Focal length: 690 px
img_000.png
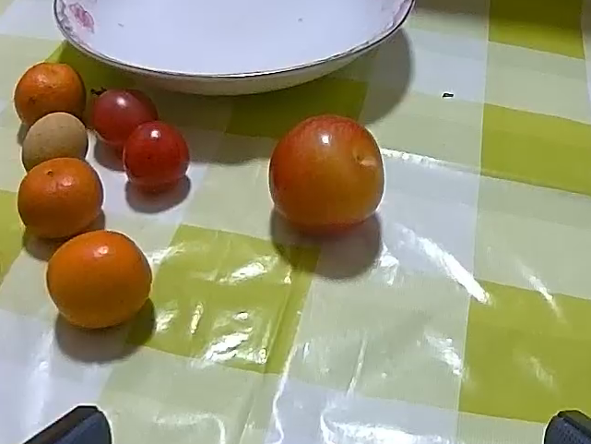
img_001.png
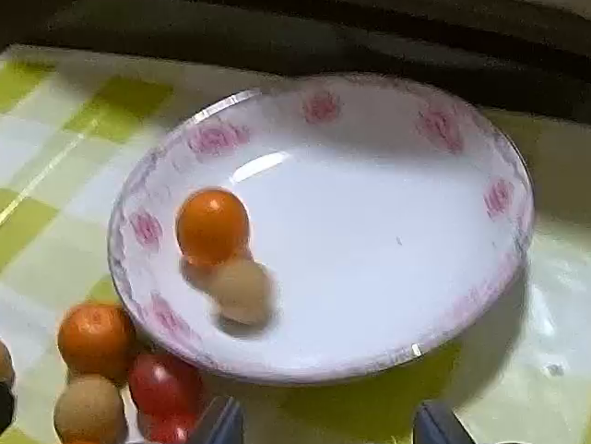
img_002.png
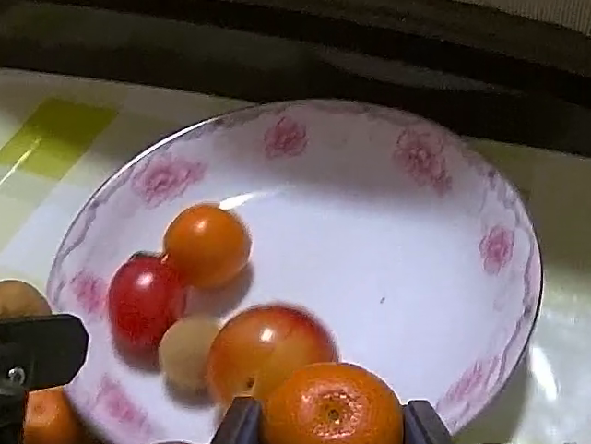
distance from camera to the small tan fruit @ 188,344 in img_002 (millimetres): 235
